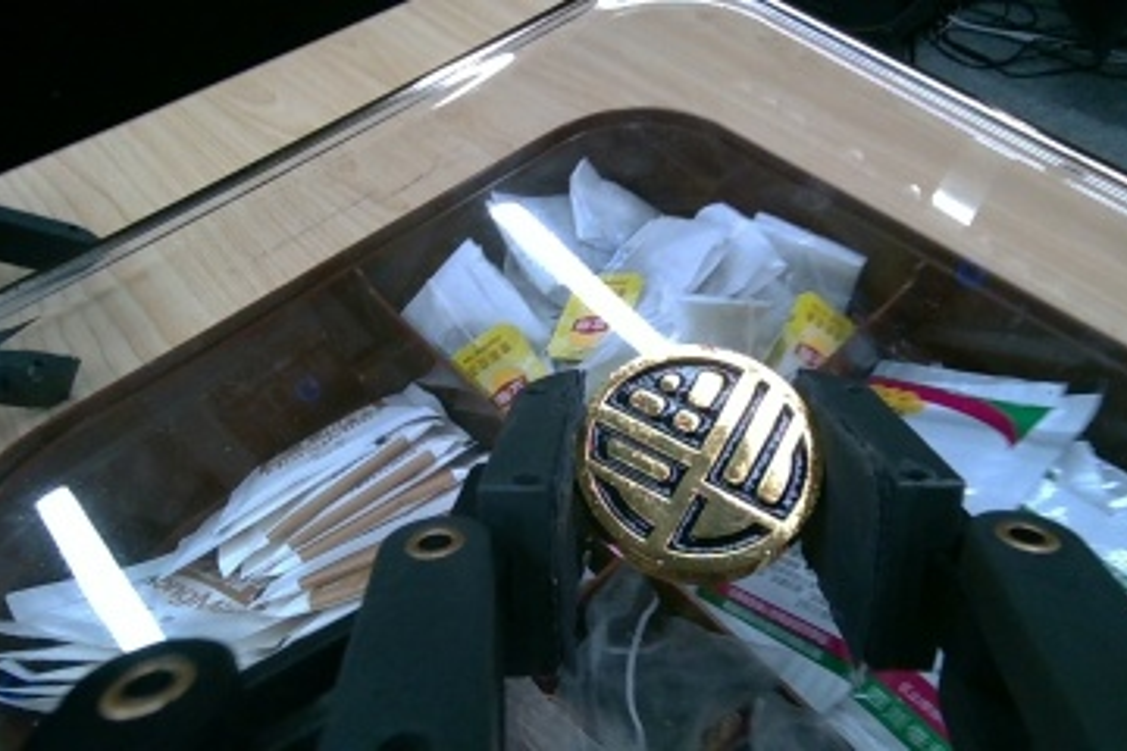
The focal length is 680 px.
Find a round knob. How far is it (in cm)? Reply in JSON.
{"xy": [696, 464], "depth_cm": 8.4}
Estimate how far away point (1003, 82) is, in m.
1.522
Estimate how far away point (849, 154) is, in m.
0.329
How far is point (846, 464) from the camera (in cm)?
7.9
